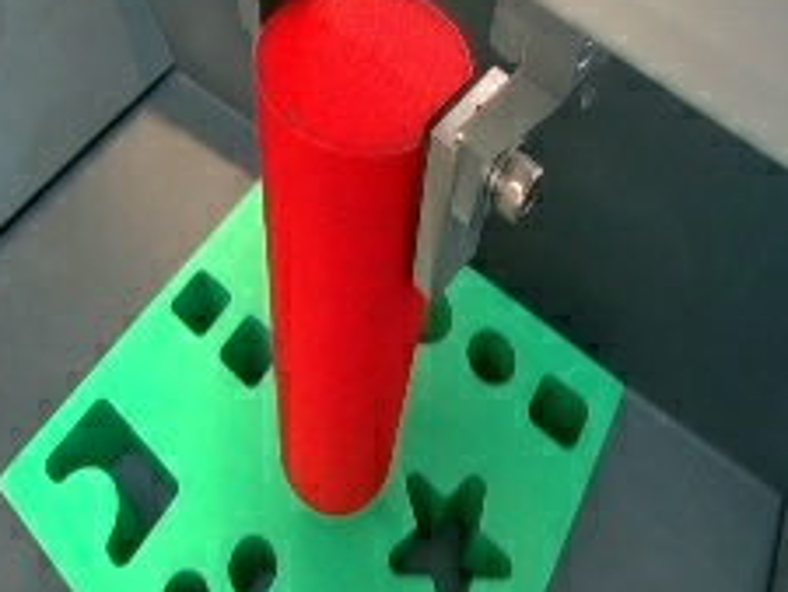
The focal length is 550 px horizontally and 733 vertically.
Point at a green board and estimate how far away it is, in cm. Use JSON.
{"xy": [159, 492], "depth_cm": 30.9}
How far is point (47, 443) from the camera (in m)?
0.274
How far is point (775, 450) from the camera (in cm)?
30.6
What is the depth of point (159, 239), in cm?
39.5
